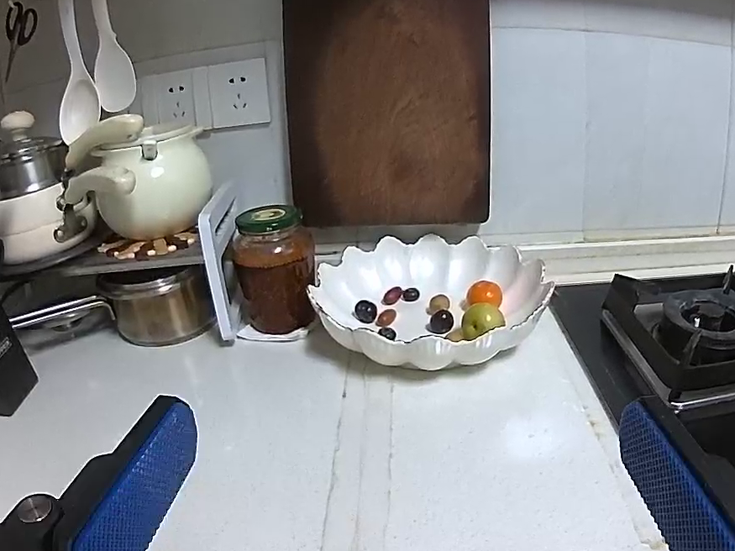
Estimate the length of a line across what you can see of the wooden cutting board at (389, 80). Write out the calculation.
Real size ~ 26.7 cm
Endpoints: (285, 83), (489, 78)
Apparent size = sqrt((489 - 285)**2 + (83 - 78)**2) = 204 px
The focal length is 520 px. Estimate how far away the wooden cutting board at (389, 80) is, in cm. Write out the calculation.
Distance = focal length * real size / apparent size = 520 * 26.7 / 204 = 68.1 cm
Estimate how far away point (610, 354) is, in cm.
54.3
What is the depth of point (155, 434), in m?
0.093
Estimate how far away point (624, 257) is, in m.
0.754
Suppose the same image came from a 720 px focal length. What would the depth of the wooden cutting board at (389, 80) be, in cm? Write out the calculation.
Distance = focal length * real size / apparent size = 720 * 26.7 / 204 = 94.2 cm
